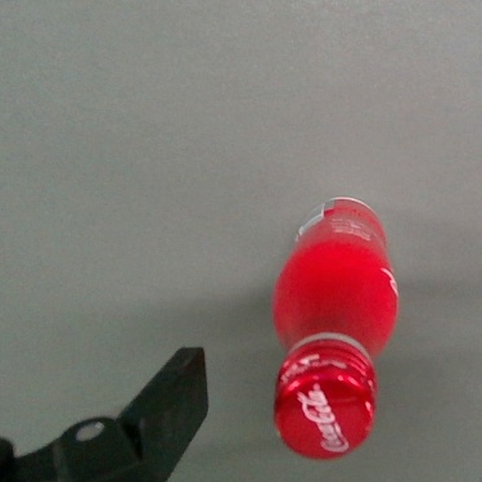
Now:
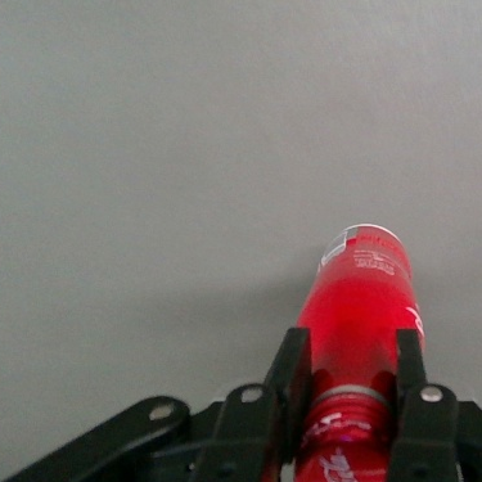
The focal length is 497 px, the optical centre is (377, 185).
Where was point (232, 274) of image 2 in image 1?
[105, 158]
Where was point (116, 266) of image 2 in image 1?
out of view
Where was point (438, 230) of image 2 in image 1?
[394, 92]
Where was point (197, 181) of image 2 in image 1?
[48, 24]
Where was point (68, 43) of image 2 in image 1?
out of view
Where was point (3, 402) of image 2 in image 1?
out of view
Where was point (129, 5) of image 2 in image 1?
out of view
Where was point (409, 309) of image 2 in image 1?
moved
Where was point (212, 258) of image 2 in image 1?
[77, 136]
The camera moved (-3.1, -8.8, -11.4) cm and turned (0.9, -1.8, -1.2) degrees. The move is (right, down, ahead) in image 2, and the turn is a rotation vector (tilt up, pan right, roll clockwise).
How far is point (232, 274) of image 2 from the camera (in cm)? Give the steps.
In image 1: (105, 158)
Lens distortion: small
Without the rotation = (105, 158) rotated by (-0.9, 1.8, 1.2) degrees = (126, 161)
Shift in y = 161 − 274 = -113 px
Pixels from centre = 161 − 185 = -24 px
Depth = (focal length × move down − pixels from centre × move ahead) / shift = (497 × (-8.8) − (-24) × (-11.4)) / (-113) = (-4373.6 − 273.6) / (-113) = -4647.2 / (-113) = 41.1 cm
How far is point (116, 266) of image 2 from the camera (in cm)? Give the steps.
In image 1: out of view, so can't triangulate
Depth by eye ≈ 40.6 cm
